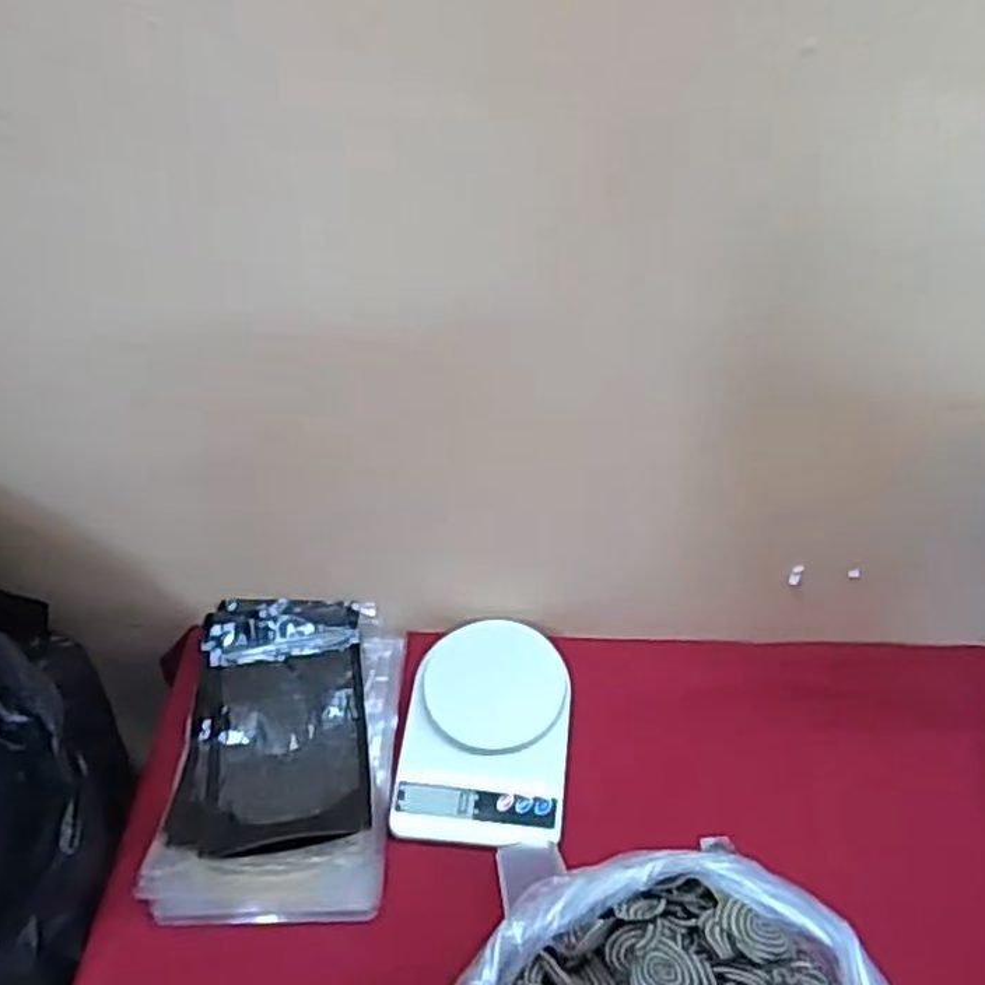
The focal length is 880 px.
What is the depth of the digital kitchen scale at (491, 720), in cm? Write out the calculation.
Endpoints: (480, 620), (481, 847)
Actual size: about 18.2 cm
Apparent size = sqrt((481 - 480)^2 + (847 - 620)^2) = 227 px
Distance from the camera = focal length * actual size / apparent size = 880 * 18.2 / 227 = 70.6 cm
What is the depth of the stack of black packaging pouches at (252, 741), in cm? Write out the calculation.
Endpoints: (269, 600), (269, 925)
Actual size: about 25.3 cm
Apparent size = 925 - 600 = 325 px
Distance from the camera = focal length * actual size / apparent size = 880 * 25.3 / 325 = 68.5 cm
